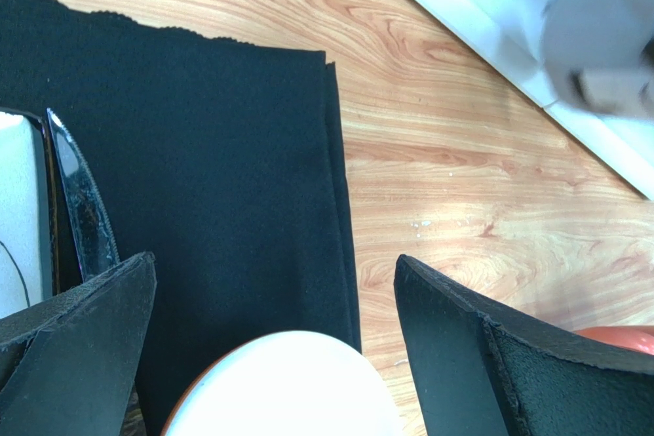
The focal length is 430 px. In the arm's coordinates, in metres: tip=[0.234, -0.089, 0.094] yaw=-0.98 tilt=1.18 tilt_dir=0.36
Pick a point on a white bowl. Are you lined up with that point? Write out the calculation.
White bowl: pixel (284, 395)
Going straight down, the gripper lands at: (198, 281)
Error right in the picture ≈ 0.033 m
Error up in the picture ≈ -0.052 m
Picture right, in the arm's axes = (cos(yaw), sin(yaw)) = (cos(-0.98), sin(-0.98)) = (0.557, -0.830)
Picture up, in the arm's axes = (-sin(yaw), cos(yaw)) = (0.830, 0.557)
Move = error right × picture right + error up × picture up = 0.033 × (0.557, -0.830) + (-0.052) × (0.830, 0.557) = (-0.025, -0.056) m
Target = tip + move = (0.234, -0.089) + (-0.025, -0.056) = (0.209, -0.145) m
Length of the move = √((-0.025)² + (-0.056)²) = 0.061 m
Lined up (within 0.02 m)? 0.061 ≥ 0.02, so no
